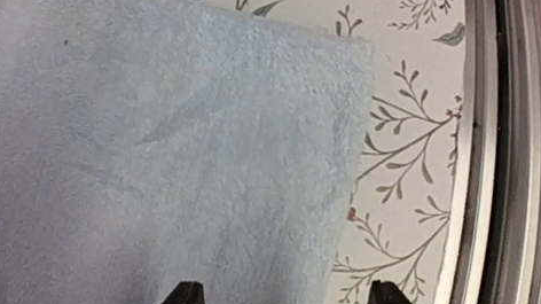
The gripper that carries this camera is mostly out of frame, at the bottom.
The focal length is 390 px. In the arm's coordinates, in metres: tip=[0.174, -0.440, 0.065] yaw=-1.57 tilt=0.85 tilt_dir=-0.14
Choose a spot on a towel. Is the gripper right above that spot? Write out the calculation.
Towel: pixel (126, 142)
Spot straight below the gripper: (266, 287)
Gap right in the image ≈ -0.058 m
Gap up in the image ≈ 0.054 m
Image right, in the arm's axes = (cos(yaw), sin(yaw)) = (cos(-1.57), sin(-1.57)) = (0.001, -1.000)
Image up, in the arm's axes = (-sin(yaw), cos(yaw)) = (1.000, 0.001)
Move = gap right × image right + gap up × image up = -0.058 × (0.001, -1.000) + 0.054 × (1.000, 0.001) = (0.054, 0.058) m
Goal = tip + move = (0.174, -0.440) + (0.054, 0.058) = (0.228, -0.382) m
Distance to move = √(0.054² + 0.058²) = 0.079 m
Lined up (within 0.02 m)? 0.079 ≥ 0.02, so no
